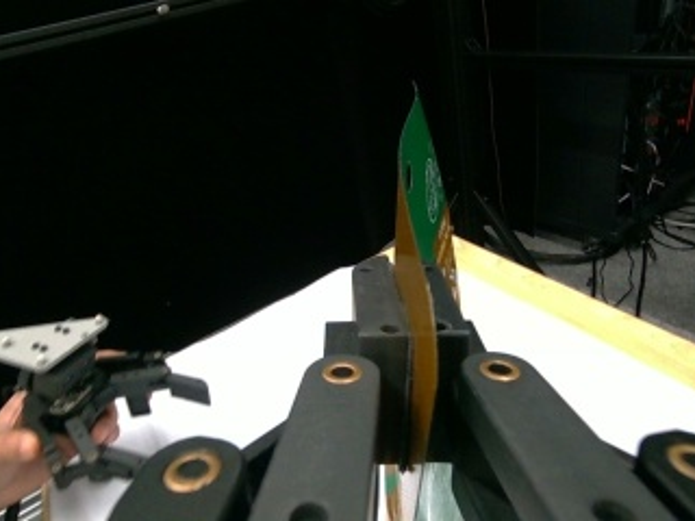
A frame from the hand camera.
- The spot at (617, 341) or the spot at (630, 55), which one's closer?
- the spot at (617, 341)
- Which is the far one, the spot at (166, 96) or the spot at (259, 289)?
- the spot at (259, 289)
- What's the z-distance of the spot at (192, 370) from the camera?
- 551 mm
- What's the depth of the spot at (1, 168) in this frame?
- 982 mm
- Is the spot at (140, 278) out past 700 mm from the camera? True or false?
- true
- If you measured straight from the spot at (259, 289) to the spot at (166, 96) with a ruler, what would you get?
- 575 mm
